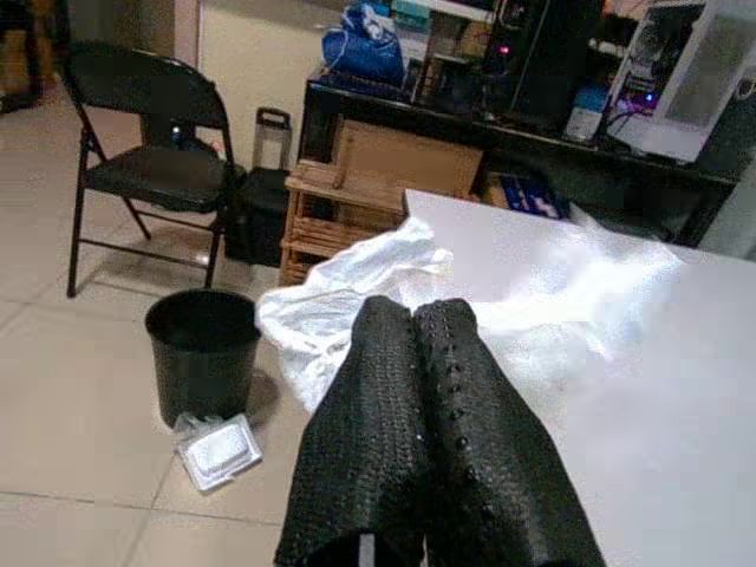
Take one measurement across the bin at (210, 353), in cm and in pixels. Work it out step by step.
Real size ≈ 19.5 cm
Opposite edges: (154, 363), (256, 346)
Size in the image = sqrt((256 - 154)^2 + (363 - 346)^2) = 103 px
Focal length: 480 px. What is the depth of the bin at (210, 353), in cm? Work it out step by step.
Depth = focal length * real size / size in the image = 480 * 19.5 / 103 = 90.9 cm
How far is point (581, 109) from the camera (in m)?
1.443
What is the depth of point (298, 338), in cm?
13.3
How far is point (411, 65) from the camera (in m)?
1.417
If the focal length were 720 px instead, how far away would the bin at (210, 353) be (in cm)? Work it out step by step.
Depth = focal length * real size / size in the image = 720 * 19.5 / 103 = 136.3 cm
